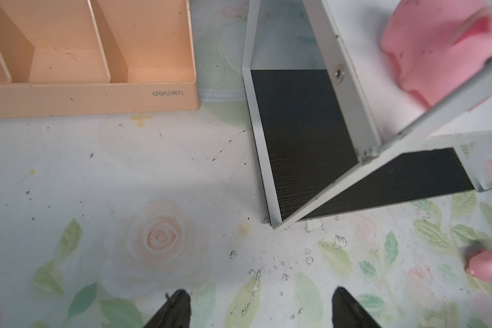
### In a straight line, is the peach file organizer at (70, 47) within 10 cm of where the gripper's fingertips are?
A: No B: Yes
A

### Which horizontal direction in the frame leads the peach file organizer at (70, 47) to the pink pig at (445, 31)?
A: left B: right
B

